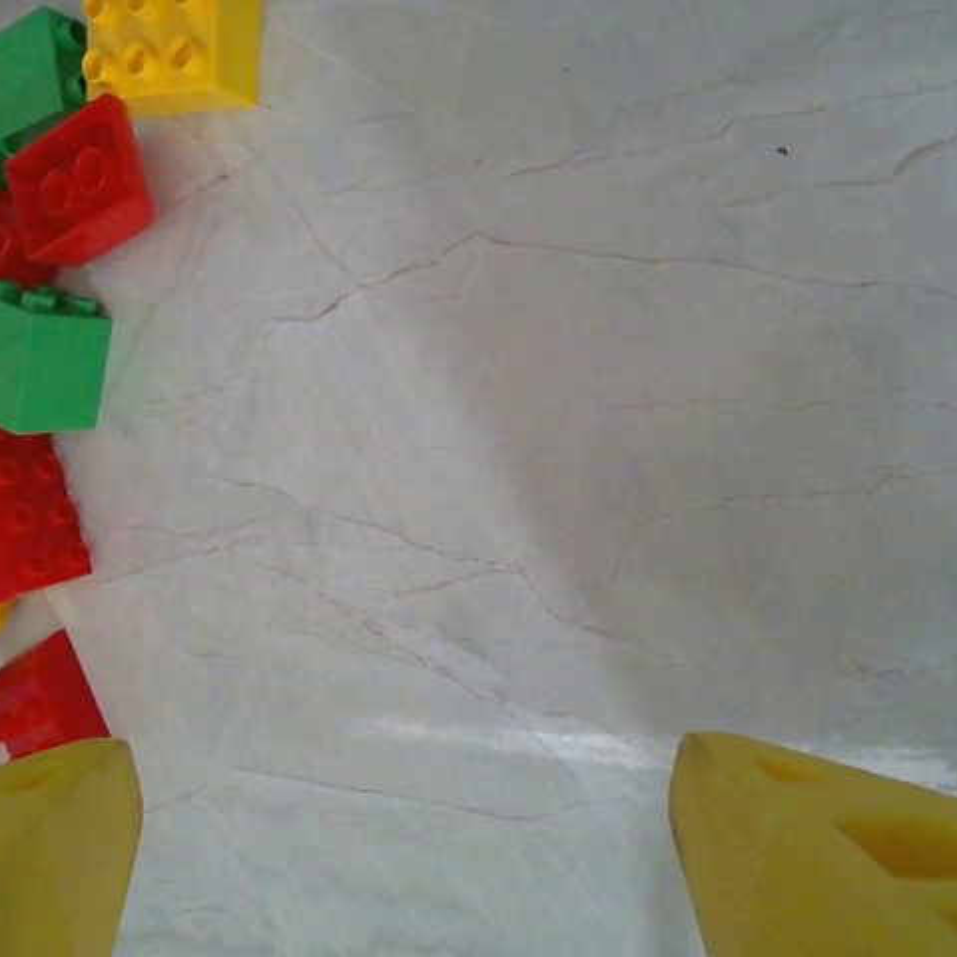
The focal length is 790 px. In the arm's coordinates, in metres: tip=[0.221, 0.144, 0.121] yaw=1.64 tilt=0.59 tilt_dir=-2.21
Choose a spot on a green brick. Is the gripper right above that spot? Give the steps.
Green brick: pixel (32, 347)
Spot straight below the gripper: (606, 585)
Gap right in the picture ≈ -0.165 m
Gap up in the picture ≈ 0.065 m
Picture right, in the arm's axes = (cos(yaw), sin(yaw)) = (cos(1.64), sin(1.64)) = (-0.069, 0.998)
Picture up, in the arm's axes = (-sin(yaw), cos(yaw)) = (-0.998, -0.069)
Move = gap right × picture right + gap up × picture up = -0.165 × (-0.069, 0.998) + 0.065 × (-0.998, -0.069) = (-0.053, -0.169) m
New position = tip + move = (0.221, 0.144) + (-0.053, -0.169) = (0.168, -0.025) m
Length of the move = √((-0.053)² + (-0.169)²) = 0.177 m
Lined up (within 0.02 m)? 0.177 ≥ 0.02, so no
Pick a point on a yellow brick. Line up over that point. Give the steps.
Yellow brick: pixel (166, 54)
Spot straight below the gripper: (606, 585)
Gap right in the picture ≈ -0.113 m
Gap up in the picture ≈ 0.141 m
Picture right, in the arm's axes = (cos(yaw), sin(yaw)) = (cos(1.64), sin(1.64)) = (-0.069, 0.998)
Picture up, in the arm's axes = (-sin(yaw), cos(yaw)) = (-0.998, -0.069)
Move = gap right × picture right + gap up × picture up = -0.113 × (-0.069, 0.998) + 0.141 × (-0.998, -0.069) = (-0.133, -0.123) m
New position = tip + move = (0.221, 0.144) + (-0.133, -0.123) = (0.088, 0.021) m
Length of the move = √((-0.133)² + (-0.123)²) = 0.181 m
Already lined up (within 0.02 m)? 0.181 ≥ 0.02, so no
